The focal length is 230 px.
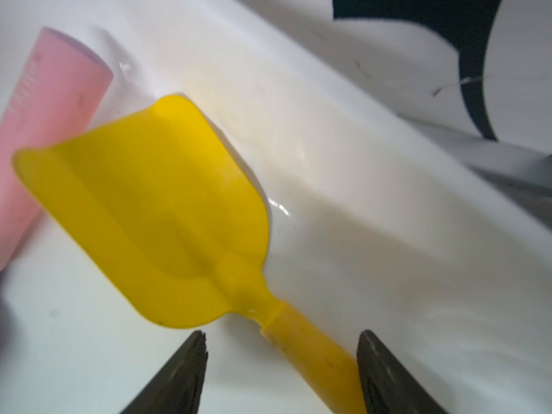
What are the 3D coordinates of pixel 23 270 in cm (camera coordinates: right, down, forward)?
(-12.1, 2.8, 11.6)

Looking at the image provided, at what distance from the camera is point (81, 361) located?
4.29 inches

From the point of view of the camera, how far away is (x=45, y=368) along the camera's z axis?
109mm

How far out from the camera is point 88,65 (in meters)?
0.105

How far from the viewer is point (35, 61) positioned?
0.098 metres

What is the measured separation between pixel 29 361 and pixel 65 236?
53mm

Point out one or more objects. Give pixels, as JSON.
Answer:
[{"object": "yellow shovel", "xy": [166, 222]}, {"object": "pink handle", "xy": [4, 200]}]

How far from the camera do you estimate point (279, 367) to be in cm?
10.4

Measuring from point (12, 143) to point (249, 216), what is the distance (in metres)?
0.105

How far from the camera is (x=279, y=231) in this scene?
11.2cm

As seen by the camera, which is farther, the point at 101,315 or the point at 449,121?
the point at 449,121

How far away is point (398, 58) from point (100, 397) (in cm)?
20.9

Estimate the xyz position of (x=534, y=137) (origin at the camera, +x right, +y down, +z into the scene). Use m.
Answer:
(0.155, -0.039, 0.132)

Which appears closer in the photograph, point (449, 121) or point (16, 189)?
point (16, 189)

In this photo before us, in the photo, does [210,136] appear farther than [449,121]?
No

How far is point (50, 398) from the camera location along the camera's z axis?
0.107 meters

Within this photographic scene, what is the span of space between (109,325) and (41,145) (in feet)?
0.269

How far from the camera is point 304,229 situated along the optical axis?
0.114m
